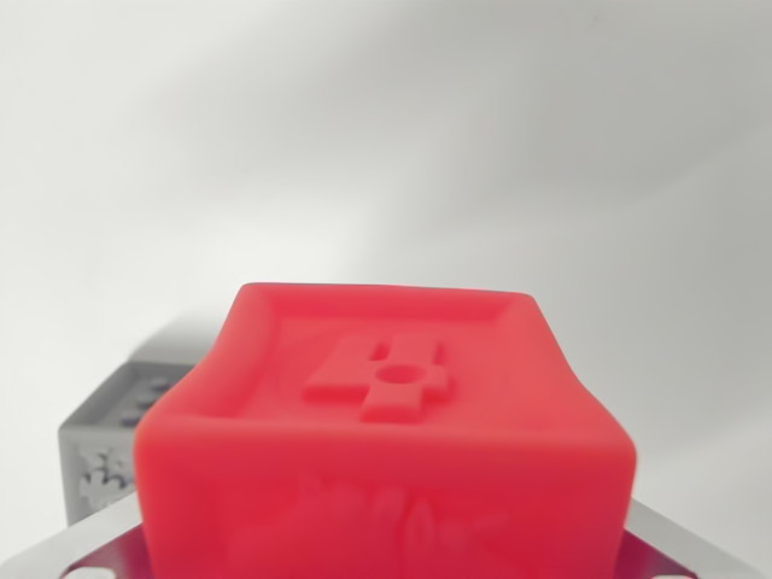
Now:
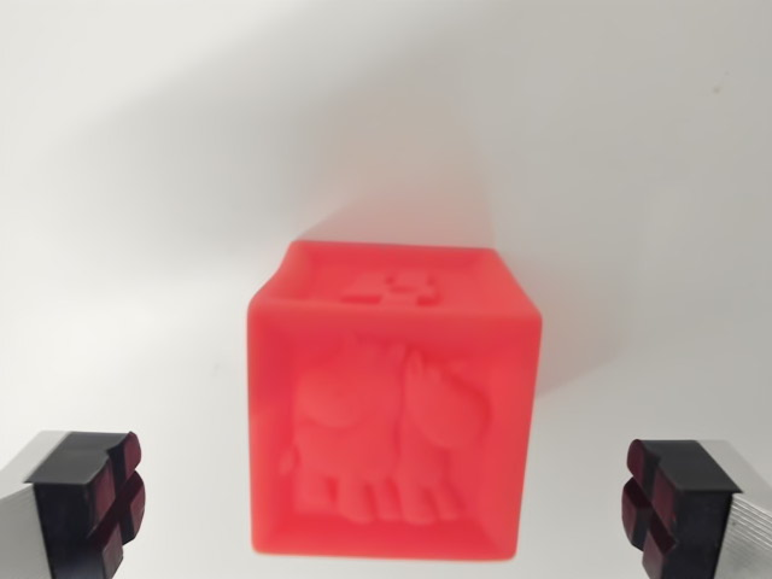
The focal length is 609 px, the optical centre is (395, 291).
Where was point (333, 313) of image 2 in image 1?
moved
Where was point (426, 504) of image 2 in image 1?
out of view
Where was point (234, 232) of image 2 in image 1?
out of view
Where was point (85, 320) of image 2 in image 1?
out of view
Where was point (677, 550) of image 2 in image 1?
out of view
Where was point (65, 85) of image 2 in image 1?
out of view
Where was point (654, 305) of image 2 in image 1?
out of view
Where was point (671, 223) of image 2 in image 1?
out of view
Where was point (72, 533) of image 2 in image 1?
out of view
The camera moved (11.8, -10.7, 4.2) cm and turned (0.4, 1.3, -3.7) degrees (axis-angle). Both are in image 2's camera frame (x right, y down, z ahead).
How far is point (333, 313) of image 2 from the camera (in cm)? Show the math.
In image 1: it moved, so can't triangulate
Estimated depth ≈ 11.2 cm
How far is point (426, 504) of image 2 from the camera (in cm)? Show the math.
In image 1: out of view, so can't triangulate
Estimated depth ≈ 12.2 cm
